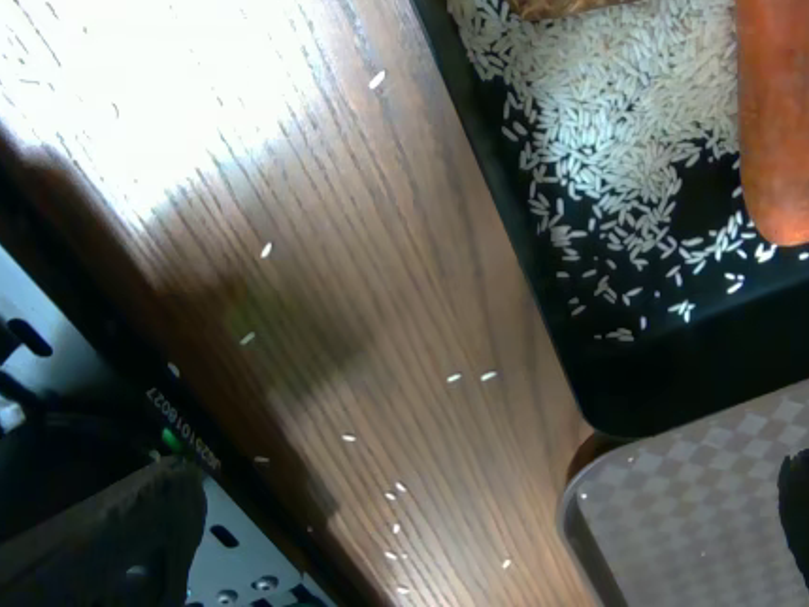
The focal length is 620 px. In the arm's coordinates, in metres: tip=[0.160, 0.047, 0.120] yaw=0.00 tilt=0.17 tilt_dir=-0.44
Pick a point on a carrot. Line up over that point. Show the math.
Carrot: at (787, 180)
Where the gripper would land: (431, 172)
Error right in the image ≈ 0.110 m
Error up in the image ≈ 0.005 m
Image right, in the arm's axes = (cos(yaw), sin(yaw)) = (cos(0.00), sin(0.00)) = (1.000, 0.000)
Image up, in the arm's axes = (-sin(yaw), cos(yaw)) = (0.000, 1.000)
Move = error right · image right + error up · image up = 0.110 · (1.000, 0.000) + 0.005 · (0.000, 1.000) = (0.110, 0.005) m
Goal = tip + move = (0.160, 0.047) + (0.110, 0.005) = (0.270, 0.052) m
Distance to move = √(0.110² + 0.005²) = 0.110 m
Lined up before moving (within 0.02 m)? 0.110 ≥ 0.02, so no
